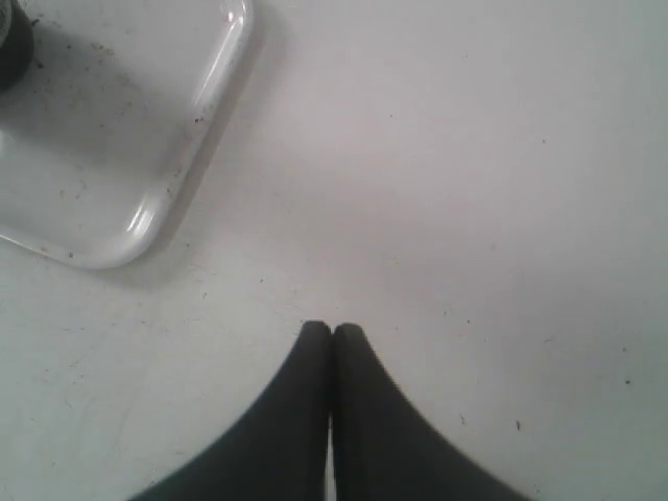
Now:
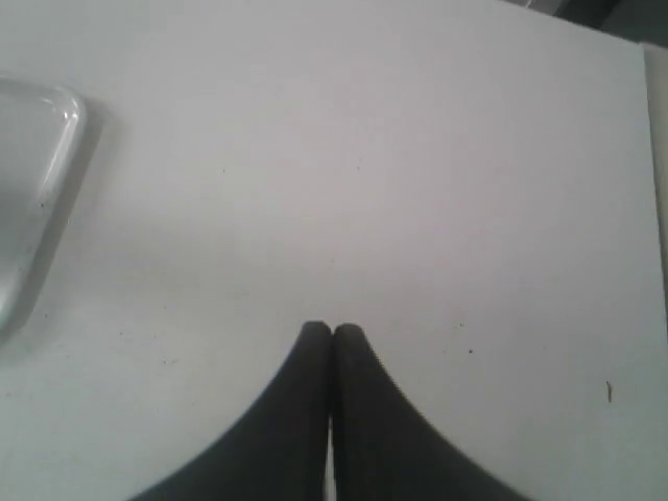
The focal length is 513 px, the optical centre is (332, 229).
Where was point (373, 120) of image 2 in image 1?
[573, 83]
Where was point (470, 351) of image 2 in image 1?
[626, 382]
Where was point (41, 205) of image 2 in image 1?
[195, 120]
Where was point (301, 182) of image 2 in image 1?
[475, 145]
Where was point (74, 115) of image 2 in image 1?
[240, 17]
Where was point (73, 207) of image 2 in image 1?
[227, 128]
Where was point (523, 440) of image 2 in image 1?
out of view
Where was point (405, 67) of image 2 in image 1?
[626, 20]
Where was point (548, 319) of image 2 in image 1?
out of view
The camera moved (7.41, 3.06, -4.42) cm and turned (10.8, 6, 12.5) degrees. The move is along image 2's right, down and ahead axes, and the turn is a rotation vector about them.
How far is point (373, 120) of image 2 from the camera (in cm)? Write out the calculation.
In image 1: (573, 83)
Lens distortion: small
With the camera's turn undone = (573, 83) rotated by (-10.8, -6, -12.5) degrees = (478, 148)
Shift in x = 478 - 373 = 105 px
Pixels from centre = 478 - 332 = 146 px
Depth = (focal length * move right - pixels from centre * move ahead) / shift = (513 * 7.41 - 146 * (-4.42)) / 105 = (3801.33 - (-645.32)) / 105 = 4446.65 / 105 = 42.3 cm
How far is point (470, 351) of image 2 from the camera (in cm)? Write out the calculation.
In image 1: (626, 382)
Lens distortion: small
With the camera's turn undone = (626, 382) rotated by (-10.8, -6, -12.5) degrees = (611, 417)
Shift in x = 611 - 470 = 141 px
Pixels from centre = 611 - 332 = 279 px
Depth = (focal length * move right - pixels from centre * move ahead) / shift = (513 * 7.41 - 279 * (-4.42)) / 141 = (3801.33 - (-1233.18)) / 141 = 5034.51 / 141 = 35.7 cm
